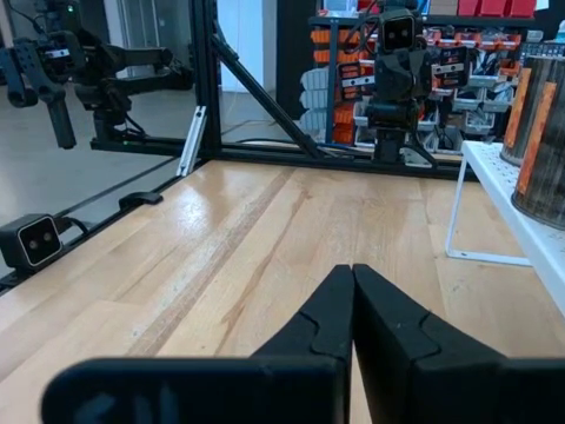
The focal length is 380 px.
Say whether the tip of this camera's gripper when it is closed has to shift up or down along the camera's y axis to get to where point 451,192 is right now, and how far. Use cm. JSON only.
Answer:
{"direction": "up", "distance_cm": 5.3}

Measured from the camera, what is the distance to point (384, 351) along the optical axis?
7.0cm

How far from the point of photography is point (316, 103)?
9.405 ft

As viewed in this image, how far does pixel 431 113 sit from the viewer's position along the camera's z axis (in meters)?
2.208

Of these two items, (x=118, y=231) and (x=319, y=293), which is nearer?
(x=319, y=293)

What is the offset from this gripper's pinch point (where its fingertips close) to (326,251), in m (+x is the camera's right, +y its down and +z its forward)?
(0.036, 0.029, 0.355)

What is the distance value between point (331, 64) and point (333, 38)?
17.0 cm

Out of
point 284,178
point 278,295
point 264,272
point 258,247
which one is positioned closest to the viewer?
point 278,295

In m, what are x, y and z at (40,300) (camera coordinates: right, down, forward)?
(-0.232, 0.086, 0.382)

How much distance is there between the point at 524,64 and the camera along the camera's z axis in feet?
1.002

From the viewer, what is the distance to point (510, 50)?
194.7 cm

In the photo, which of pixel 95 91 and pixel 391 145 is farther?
pixel 95 91

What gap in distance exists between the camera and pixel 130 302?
15.01 inches

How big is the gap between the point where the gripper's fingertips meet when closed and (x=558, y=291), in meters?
0.126

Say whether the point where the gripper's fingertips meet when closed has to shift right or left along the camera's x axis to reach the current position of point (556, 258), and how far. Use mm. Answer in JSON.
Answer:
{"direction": "right", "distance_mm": 121}

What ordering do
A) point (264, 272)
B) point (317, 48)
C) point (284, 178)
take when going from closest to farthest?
point (264, 272) < point (284, 178) < point (317, 48)

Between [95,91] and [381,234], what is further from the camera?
[95,91]

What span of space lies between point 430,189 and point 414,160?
0.100 metres

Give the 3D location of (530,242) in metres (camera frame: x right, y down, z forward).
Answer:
(0.139, 0.017, 0.202)

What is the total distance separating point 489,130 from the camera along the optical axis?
6.839 ft

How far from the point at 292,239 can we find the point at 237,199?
15.8 centimetres

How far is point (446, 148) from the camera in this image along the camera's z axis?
2.282 m

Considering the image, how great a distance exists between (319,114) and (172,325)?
2.692m

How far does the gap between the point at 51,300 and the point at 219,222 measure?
0.221m

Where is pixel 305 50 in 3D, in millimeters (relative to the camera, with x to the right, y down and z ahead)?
(239, -1644, 3869)

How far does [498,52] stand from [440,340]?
239.0cm

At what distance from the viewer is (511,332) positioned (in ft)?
1.079
